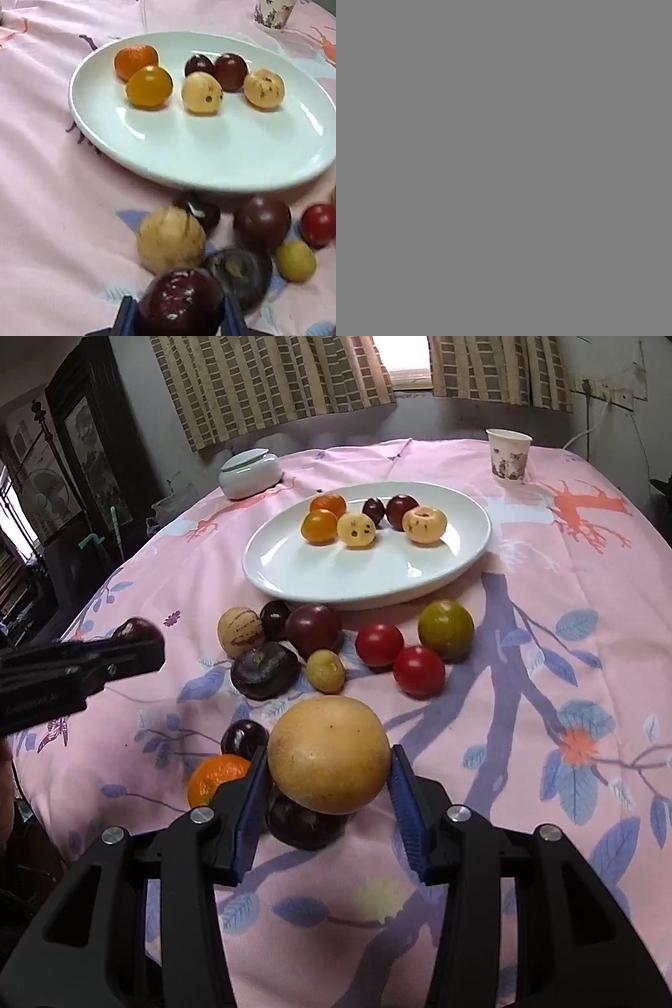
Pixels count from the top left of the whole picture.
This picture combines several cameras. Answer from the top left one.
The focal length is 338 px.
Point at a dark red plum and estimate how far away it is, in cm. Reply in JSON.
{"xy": [179, 318], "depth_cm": 9.9}
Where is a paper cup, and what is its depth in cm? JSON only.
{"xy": [276, 5], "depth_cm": 43.7}
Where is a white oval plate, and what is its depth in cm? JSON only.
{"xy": [232, 155], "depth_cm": 27.8}
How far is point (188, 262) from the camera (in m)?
0.193
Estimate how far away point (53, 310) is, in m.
0.188
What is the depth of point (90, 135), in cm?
23.2
